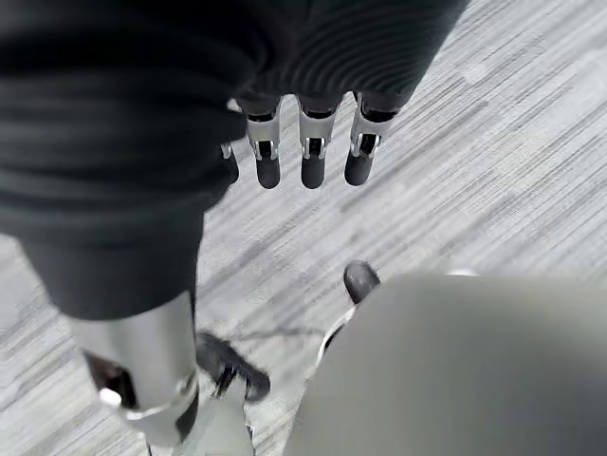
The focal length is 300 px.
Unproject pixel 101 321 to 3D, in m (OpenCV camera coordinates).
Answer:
(-0.039, 0.016, 0.062)

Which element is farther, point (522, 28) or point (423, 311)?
point (522, 28)

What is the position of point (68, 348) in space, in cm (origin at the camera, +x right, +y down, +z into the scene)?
(-45.4, 21.8, 61.8)

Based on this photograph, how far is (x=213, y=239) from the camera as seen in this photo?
625 millimetres

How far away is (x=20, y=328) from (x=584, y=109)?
123.5 centimetres

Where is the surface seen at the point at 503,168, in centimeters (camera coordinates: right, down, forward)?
(41.9, -14.4, 58.8)

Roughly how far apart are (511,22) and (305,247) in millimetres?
632

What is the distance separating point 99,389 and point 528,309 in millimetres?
233

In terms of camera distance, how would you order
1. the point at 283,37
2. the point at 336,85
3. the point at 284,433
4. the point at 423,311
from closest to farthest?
the point at 283,37, the point at 336,85, the point at 423,311, the point at 284,433

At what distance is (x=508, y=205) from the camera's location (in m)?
0.58

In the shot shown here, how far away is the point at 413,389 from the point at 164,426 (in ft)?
0.37

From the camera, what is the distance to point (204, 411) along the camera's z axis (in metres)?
0.37

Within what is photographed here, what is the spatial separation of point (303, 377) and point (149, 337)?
57.3 cm

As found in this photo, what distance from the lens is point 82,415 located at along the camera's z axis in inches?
24.04

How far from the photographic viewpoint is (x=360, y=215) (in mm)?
605

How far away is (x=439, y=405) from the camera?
135 mm

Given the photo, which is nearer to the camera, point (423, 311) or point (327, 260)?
point (423, 311)

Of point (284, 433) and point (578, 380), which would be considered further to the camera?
point (284, 433)

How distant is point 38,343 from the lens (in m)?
0.63

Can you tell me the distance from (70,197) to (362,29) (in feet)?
0.21

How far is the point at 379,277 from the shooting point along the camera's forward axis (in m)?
0.59

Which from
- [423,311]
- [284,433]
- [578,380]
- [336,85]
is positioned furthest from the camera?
[284,433]

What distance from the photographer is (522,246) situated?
1.877 feet
